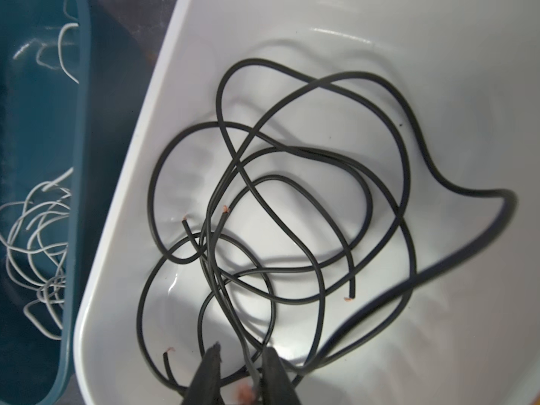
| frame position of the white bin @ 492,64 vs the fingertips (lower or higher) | higher |
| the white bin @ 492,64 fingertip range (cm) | 15.6 |
